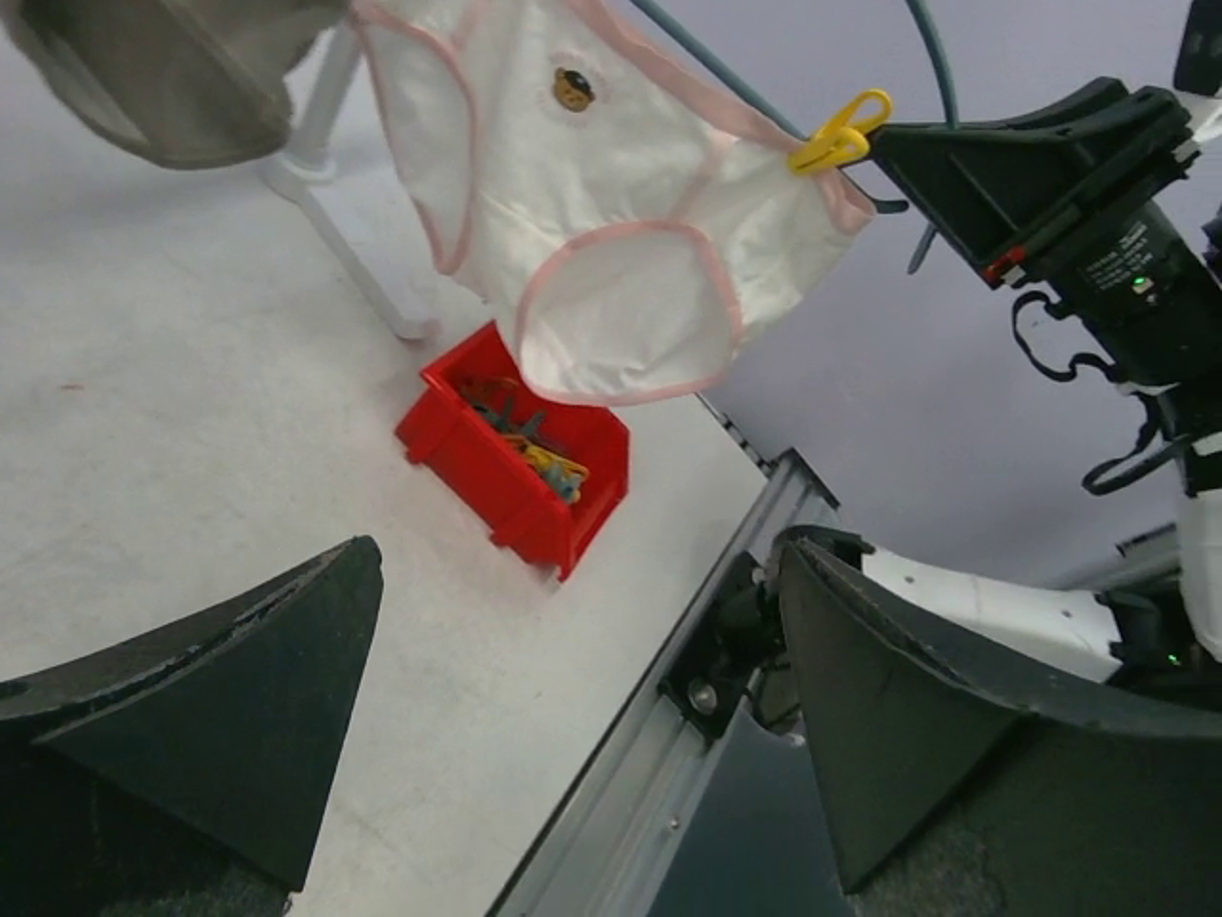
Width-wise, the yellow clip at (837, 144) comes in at 0.023 metres.
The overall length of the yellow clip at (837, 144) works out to 0.049 metres.
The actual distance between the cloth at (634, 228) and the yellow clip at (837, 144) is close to 0.107 metres.
